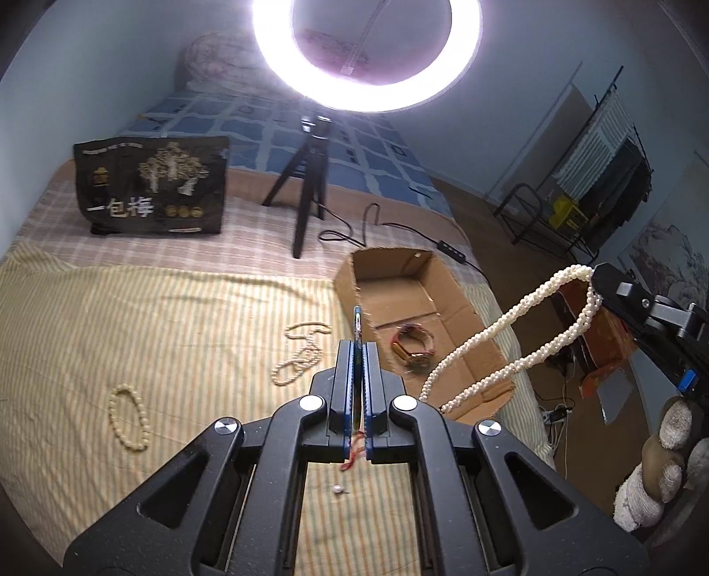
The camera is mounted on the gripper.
how far is it point (479, 397) to the striped cloth at (133, 332)
Use cm. Answer in a sentence. The direct distance between point (479, 397) and the striped cloth at (133, 332) works out to 46.2 cm.
What is the distance between the camera and the blue checked quilt at (279, 140), in cm? Answer in a sentence. Seen from the camera, the blue checked quilt at (279, 140) lies at a depth of 65.8 cm.
How far away does the striped cloth at (133, 332) sit from the point where this was shot, in cm? Answer in a sentence. The distance from the camera to the striped cloth at (133, 332) is 22.7 cm.
Compute the depth of the small pearl at (338, 489) in camera coordinates. Use cm. Answer in a sentence. The small pearl at (338, 489) lies at roughly 21.6 cm from the camera.
